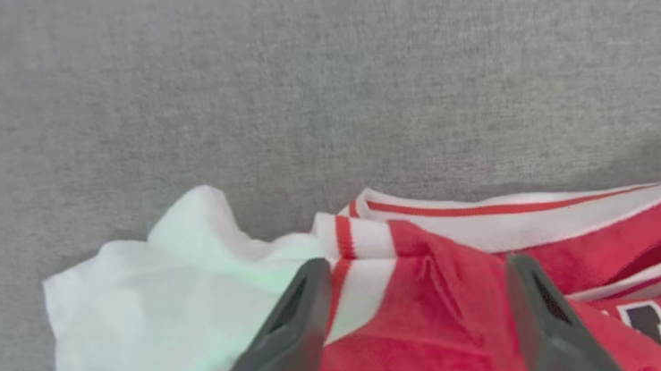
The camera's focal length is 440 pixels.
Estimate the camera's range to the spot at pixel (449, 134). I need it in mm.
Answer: approx. 155 mm
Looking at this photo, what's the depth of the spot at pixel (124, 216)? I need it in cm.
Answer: approx. 18.9 cm
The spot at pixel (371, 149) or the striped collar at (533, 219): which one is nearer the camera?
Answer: the striped collar at (533, 219)
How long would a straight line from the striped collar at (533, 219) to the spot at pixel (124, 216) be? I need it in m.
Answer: approx. 0.154 m
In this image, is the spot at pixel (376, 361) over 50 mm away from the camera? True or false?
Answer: true
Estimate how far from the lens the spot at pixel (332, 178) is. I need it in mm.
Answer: approx. 167 mm
